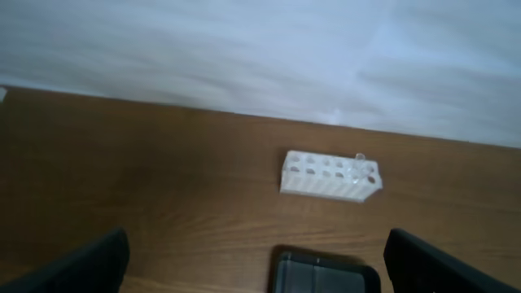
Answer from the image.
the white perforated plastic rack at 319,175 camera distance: 49.5 centimeters
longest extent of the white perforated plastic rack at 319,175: 18.7 centimeters
